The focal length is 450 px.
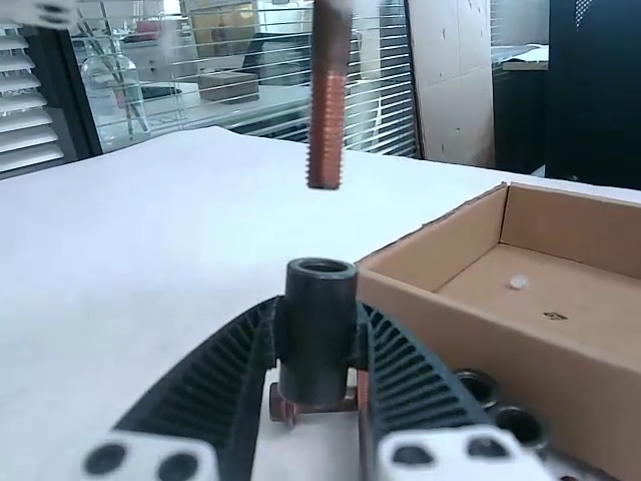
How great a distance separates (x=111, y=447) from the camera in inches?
2.87

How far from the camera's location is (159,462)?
7.0cm

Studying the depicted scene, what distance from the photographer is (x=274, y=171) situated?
0.503 metres

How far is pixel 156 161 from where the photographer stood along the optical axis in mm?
576

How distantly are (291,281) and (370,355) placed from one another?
0.094ft

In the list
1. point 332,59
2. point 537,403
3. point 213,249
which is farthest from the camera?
point 213,249

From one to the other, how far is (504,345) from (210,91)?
910 millimetres

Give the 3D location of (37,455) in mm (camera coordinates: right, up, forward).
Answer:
(-118, -86, 180)

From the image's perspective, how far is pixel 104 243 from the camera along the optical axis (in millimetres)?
361

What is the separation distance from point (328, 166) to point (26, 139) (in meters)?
0.636

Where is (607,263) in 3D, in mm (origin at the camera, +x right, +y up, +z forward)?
(157, -13, 260)

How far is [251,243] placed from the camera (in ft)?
1.124

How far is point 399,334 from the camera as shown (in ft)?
0.356

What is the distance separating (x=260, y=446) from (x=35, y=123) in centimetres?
60.8

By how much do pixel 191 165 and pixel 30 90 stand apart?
0.840 ft

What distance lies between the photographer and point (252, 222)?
1.238 feet

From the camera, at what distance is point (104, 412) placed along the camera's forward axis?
19.9 centimetres

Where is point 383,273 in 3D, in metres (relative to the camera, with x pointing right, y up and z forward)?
(0.024, -0.015, 0.214)

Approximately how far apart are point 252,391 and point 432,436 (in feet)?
0.128

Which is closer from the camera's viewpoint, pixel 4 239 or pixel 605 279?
pixel 605 279

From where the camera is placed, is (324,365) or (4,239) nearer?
(324,365)

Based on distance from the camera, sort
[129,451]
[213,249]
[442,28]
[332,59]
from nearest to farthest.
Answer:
1. [129,451]
2. [332,59]
3. [213,249]
4. [442,28]

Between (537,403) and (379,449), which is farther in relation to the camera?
(537,403)
